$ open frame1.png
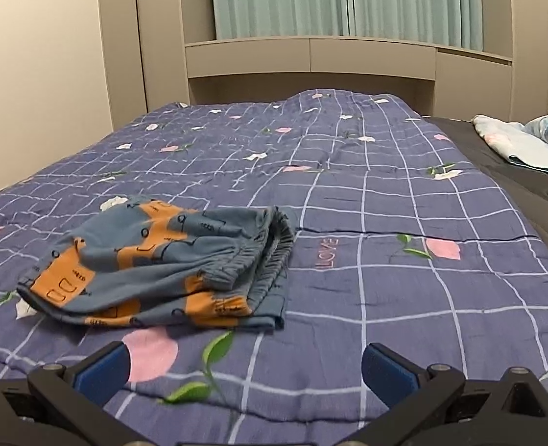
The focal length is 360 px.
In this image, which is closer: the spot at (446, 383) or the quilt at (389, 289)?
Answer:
spot at (446, 383)
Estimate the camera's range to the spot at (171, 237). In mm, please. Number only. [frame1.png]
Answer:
308
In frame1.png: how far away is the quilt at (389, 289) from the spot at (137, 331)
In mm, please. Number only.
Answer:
193
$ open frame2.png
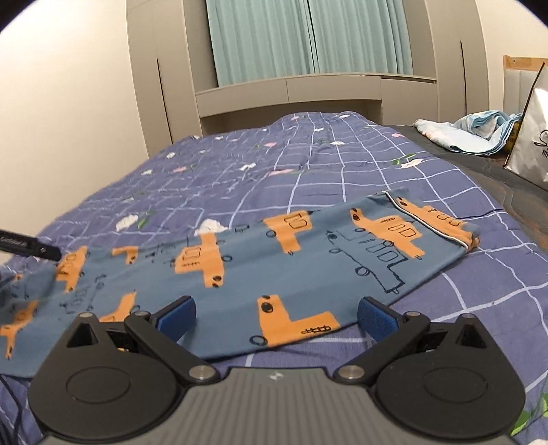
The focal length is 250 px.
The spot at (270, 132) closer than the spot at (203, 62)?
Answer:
yep
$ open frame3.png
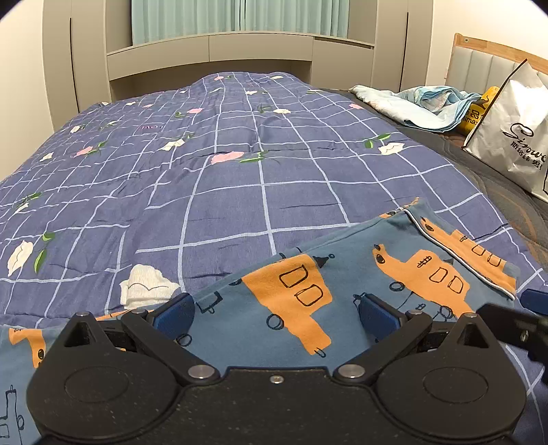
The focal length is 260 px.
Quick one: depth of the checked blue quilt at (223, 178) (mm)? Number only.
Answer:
260
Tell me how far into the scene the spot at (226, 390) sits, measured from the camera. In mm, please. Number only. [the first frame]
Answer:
189
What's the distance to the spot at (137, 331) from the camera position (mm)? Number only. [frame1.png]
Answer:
227
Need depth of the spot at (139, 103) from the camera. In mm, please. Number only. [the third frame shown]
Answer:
794
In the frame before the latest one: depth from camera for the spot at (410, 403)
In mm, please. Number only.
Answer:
41
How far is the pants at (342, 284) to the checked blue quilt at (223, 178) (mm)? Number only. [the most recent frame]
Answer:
169
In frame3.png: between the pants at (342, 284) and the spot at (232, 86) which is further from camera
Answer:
spot at (232, 86)
